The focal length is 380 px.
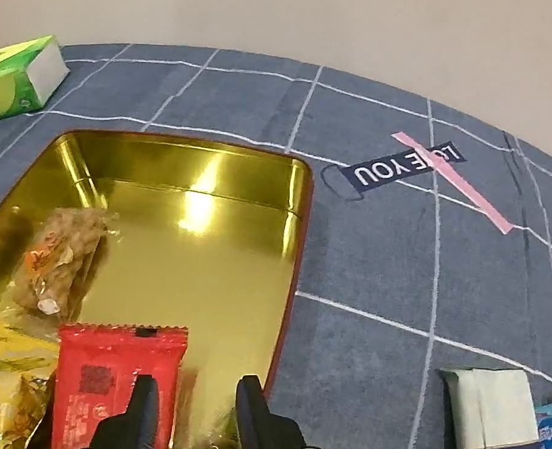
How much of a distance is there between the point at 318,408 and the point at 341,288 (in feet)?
0.25

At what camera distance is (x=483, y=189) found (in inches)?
12.02

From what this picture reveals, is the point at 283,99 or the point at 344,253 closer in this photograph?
the point at 344,253

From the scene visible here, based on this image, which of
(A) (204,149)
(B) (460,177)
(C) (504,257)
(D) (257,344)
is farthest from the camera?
(B) (460,177)

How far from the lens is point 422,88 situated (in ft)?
1.30

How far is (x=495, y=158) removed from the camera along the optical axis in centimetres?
34.2

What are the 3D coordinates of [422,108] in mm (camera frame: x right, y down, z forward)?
(165, -131, 381)

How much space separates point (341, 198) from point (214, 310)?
0.417ft

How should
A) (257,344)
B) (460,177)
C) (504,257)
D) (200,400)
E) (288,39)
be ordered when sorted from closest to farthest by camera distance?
(200,400) → (257,344) → (504,257) → (460,177) → (288,39)

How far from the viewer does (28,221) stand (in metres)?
0.21

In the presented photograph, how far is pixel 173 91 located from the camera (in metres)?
0.36

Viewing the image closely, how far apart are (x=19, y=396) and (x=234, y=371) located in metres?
0.11

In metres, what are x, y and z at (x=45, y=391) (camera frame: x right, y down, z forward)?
(-0.102, 0.073, 0.133)

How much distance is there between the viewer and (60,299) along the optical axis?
18.3 centimetres

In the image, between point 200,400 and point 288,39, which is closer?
point 200,400

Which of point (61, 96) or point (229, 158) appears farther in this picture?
point (61, 96)

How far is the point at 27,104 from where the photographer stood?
12.93 inches

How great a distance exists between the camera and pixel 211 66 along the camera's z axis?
0.40 metres

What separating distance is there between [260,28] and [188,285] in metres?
0.34

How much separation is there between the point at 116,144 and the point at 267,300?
0.15 meters

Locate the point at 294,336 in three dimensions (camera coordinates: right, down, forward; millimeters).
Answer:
(11, 61, 201)

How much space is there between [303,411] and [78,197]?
0.699 feet

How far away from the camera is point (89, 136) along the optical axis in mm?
235
